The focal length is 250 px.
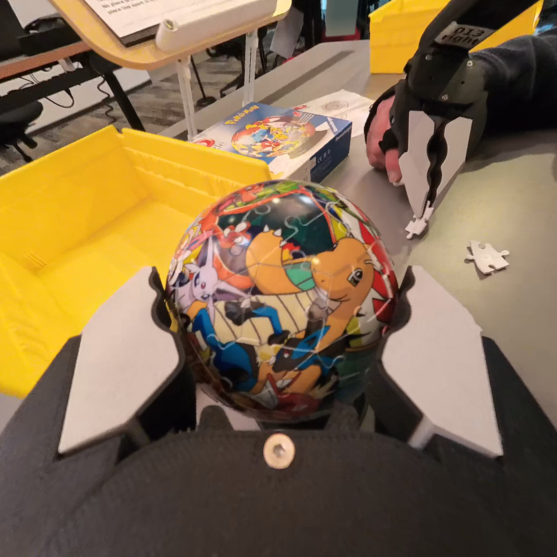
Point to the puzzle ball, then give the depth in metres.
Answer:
(281, 299), 0.089 metres

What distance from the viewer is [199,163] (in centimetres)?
26.1

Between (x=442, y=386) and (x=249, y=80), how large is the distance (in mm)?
555

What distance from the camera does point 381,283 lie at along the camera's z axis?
101 mm

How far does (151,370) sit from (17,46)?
6.581 feet

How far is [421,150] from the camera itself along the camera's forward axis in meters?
0.241

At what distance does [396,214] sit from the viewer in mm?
290

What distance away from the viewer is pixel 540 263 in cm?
22.0

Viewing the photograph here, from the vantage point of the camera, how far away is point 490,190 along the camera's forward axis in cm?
28.8

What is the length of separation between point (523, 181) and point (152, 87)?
5.095 m

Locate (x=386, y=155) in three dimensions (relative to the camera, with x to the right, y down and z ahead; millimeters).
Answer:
(119, -135, 273)

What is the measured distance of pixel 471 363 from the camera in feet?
0.229

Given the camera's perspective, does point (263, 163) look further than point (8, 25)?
No

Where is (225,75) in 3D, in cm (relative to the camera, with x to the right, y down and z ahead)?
(-77.8, -299.3, 367.8)

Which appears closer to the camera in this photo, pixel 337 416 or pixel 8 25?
pixel 337 416

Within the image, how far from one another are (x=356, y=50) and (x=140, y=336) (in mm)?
1021

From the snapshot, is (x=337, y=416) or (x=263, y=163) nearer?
(x=337, y=416)

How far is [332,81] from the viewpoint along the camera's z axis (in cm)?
61.5
